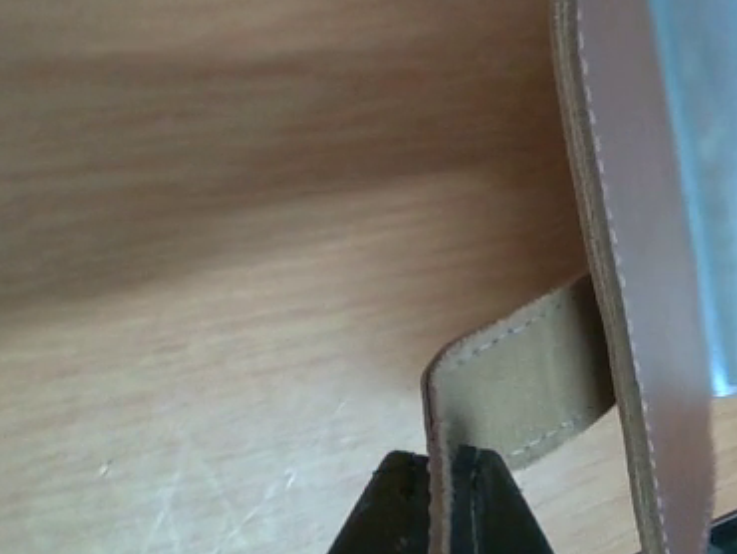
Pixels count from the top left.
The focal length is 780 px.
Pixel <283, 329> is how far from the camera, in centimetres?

13.2 cm

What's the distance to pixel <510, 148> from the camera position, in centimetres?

13.9 cm

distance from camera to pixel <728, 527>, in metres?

0.187 m

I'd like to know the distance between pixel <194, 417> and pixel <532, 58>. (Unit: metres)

0.084 m

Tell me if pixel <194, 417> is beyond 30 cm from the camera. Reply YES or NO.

NO

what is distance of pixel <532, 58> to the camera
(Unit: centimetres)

13.6 cm

